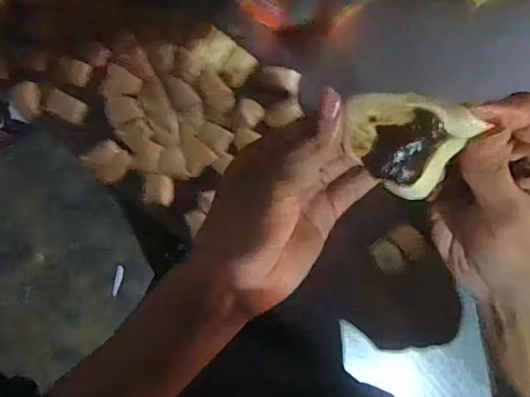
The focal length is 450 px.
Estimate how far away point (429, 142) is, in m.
0.223
